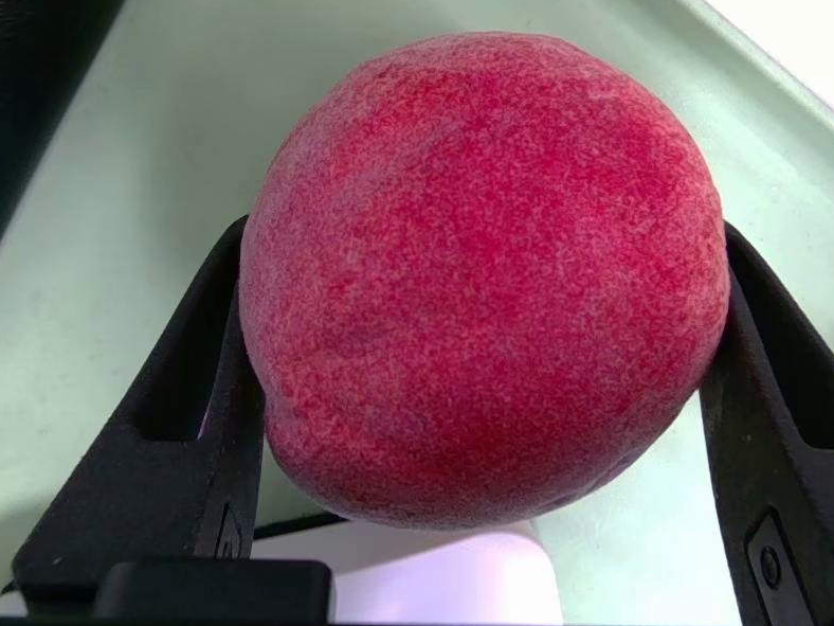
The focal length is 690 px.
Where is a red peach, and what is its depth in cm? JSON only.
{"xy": [481, 276], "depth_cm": 7.9}
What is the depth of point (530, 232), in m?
0.08
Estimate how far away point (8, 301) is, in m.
0.14
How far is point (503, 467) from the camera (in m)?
0.08
